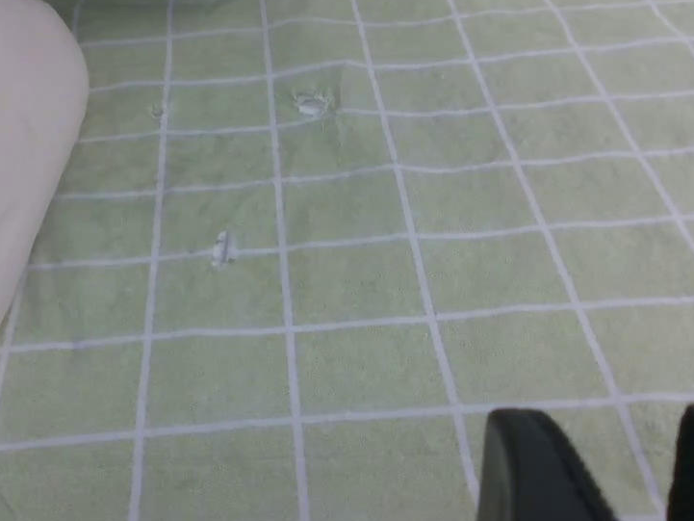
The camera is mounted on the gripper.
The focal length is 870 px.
So how far away from us is the spot at pixel (162, 189) in this picture? I need it in metres. Number only.
=> 0.358
Depth reading at the spot at pixel (181, 217)? I need it in metres. Number only.
=> 0.344
is the camera less than 0.1 m away from the spot at pixel (683, 407)
Write 1 for yes and 0 for no.
=> 0
Less than 0.6 m between the lens and the spot at pixel (554, 207)? Write 1 for yes and 0 for no.
=> 1
The spot at pixel (263, 258) and the spot at pixel (638, 37): which is further from the camera?
=> spot at pixel (638, 37)
